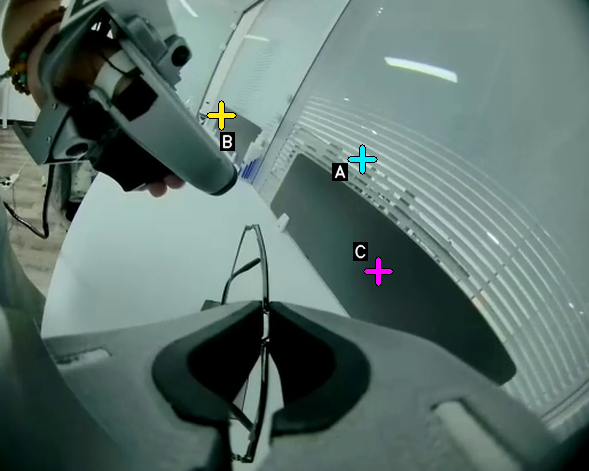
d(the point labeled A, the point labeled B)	123.0 cm
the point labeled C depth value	40.4 cm
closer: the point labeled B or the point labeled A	The point labeled A
